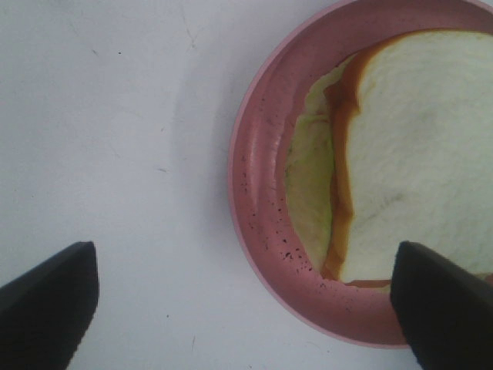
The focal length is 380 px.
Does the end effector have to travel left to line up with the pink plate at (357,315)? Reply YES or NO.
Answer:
NO
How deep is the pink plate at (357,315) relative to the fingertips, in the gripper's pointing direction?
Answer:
Roughly 0.097 metres ahead of the tips.
